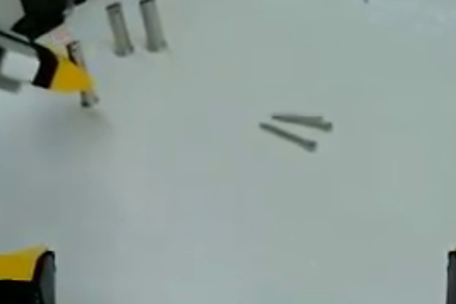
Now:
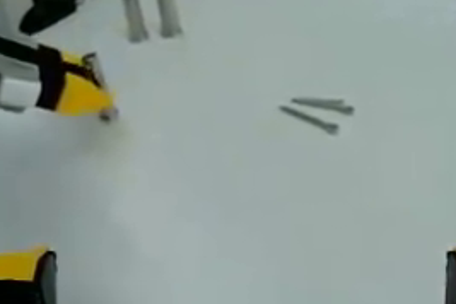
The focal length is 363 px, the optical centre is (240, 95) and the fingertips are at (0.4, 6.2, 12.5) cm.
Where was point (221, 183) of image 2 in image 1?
[203, 198]
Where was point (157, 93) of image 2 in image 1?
[143, 107]
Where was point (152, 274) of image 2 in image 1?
[140, 282]
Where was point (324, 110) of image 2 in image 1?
[303, 127]
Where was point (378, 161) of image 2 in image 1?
[357, 176]
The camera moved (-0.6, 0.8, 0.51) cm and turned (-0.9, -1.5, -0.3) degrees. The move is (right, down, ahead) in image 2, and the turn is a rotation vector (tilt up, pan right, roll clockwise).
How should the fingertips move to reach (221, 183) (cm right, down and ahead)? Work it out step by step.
In image 1: (203, 198)
Lens distortion: small
Corrected for the turn = (203, 198) rotated by (0.9, 1.5, 0.3) degrees = (212, 191)
Parallax in x = 212 − 221 = -9 px, too small to triangulate
Depth by eye ≈ 23.9 cm
Right of the camera = (x − centre x) × depth ÷ focal length = (221 − 240) × 23.9 ÷ 363 = -1.3 cm
Down from the camera = (y − centre y) × depth ÷ focal length = (183 − 95) × 23.9 ÷ 363 = 5.8 cm
From the fingertips = (right, down, depth) − fingertips = (-1.3, 5.8, 23.9) − (0.4, 6.2, 12.5) = (-1.7, -0.4, 11.4) cm
Is that point where the fingertips would close? no
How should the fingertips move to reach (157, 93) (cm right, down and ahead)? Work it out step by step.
In image 1: (143, 107)
Lens distortion: small
Corrected for the turn = (143, 107) rotated by (0.9, 1.5, 0.3) degrees = (153, 101)
Parallax in y = 101 − 93 = 8 px, too small to triangulate
Depth by eye ≈ 33.7 cm
Right of the camera = (x − centre x) × depth ÷ focal length = (157 − 240) × 33.7 ÷ 363 = -7.7 cm
Down from the camera = (y − centre y) × depth ÷ focal length = (93 − 95) × 33.7 ÷ 363 = -0.2 cm
From the fingertips = (right, down, depth) − fingertips = (-7.7, -0.2, 33.7) − (0.4, 6.2, 12.5) = (-8.1, -6.4, 21.2) cm
Is that point where the fingertips would close? no
